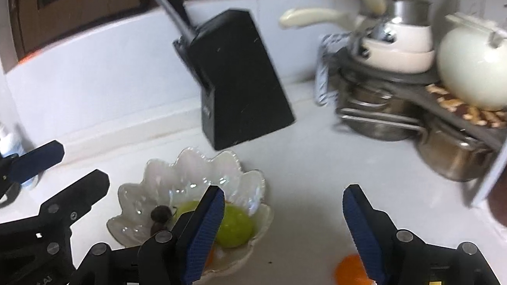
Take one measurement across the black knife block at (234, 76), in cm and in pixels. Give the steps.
Physical size ≈ 12.4 cm
Endpoints: (201, 91), (270, 62)
Size in the image = √((270 - 201)² + (91 - 62)²) = 75 px
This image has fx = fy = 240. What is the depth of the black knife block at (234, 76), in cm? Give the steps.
Distance from the camera = focal length · physical size / size in the image = 240 · 12.4 / 75 = 39.7 cm
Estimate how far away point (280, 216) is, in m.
0.304
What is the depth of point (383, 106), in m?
0.392
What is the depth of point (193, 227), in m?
0.084
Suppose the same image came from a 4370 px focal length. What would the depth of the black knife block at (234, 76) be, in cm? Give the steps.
Distance from the camera = focal length · physical size / size in the image = 4370 · 12.4 / 75 = 722.5 cm
